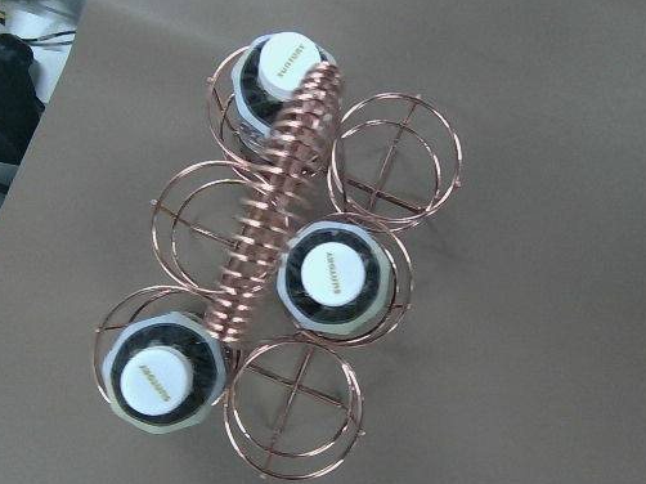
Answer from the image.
Can you tell if the basket located at (277, 209) is more than 20 cm away from the camera? Yes or no? yes
Can you tell if pixel (318, 458) is more than 30 cm away from the camera? Yes or no? yes
Can you tell if pixel (443, 397) is more than 80 cm away from the camera? Yes or no? no
Can you tell if pixel (182, 36) is more than 70 cm away from the camera? Yes or no? no
Can you tell if pixel (565, 388) is more than 40 cm away from the camera? Yes or no? yes
